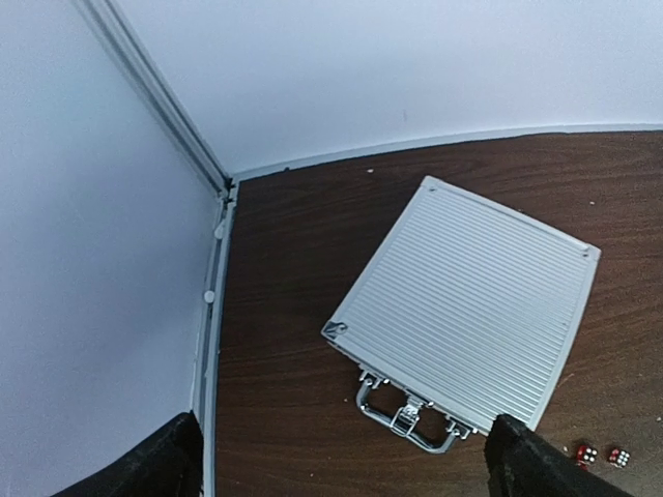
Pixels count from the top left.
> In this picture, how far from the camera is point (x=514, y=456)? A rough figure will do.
7cm
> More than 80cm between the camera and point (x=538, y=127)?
no
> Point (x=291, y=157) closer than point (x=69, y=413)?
no
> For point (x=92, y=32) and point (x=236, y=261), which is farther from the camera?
point (x=236, y=261)
